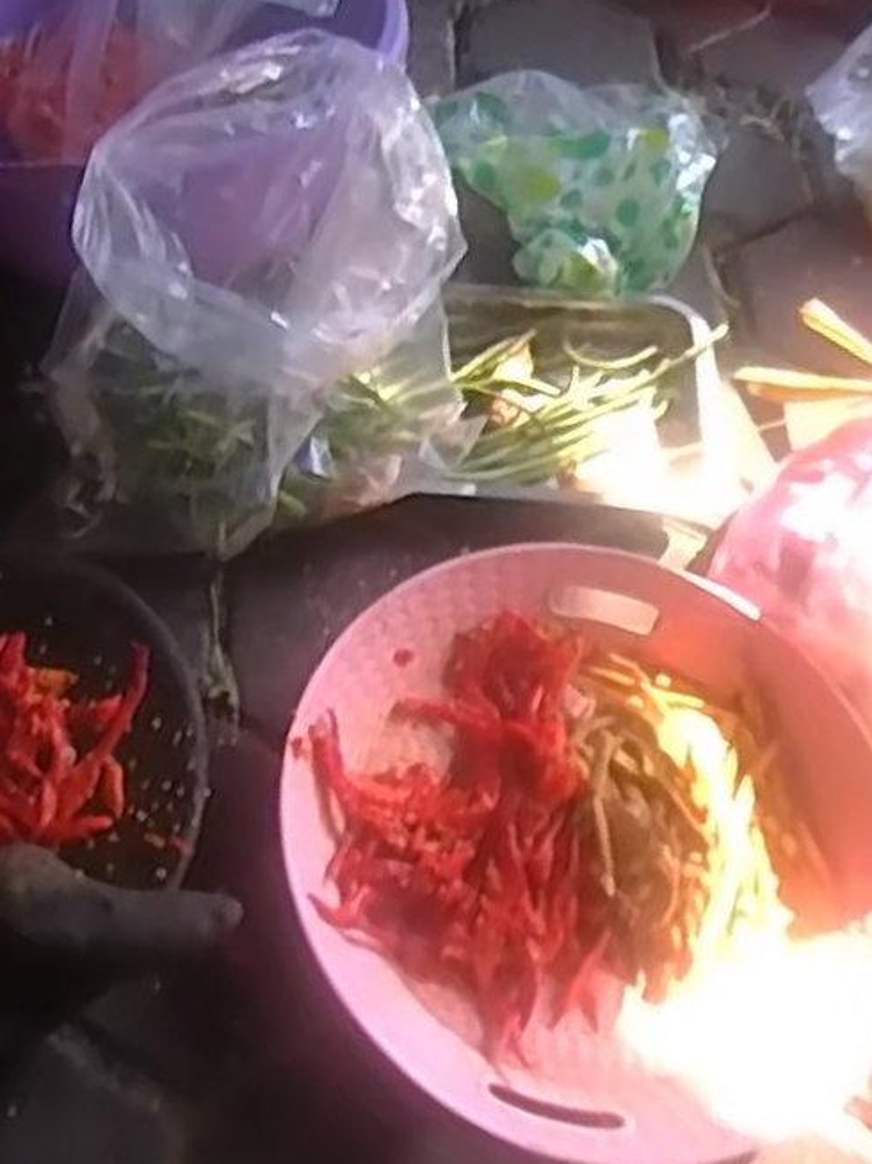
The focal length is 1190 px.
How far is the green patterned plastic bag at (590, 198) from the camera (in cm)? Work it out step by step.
Edges: (444, 150), (717, 150)
Actual size ≈ 22.4 cm
Size in the image = 717 − 444 = 273 px
Depth = focal length × actual size ÷ size in the image = 1190 × 22.4 ÷ 273 = 97.6 cm
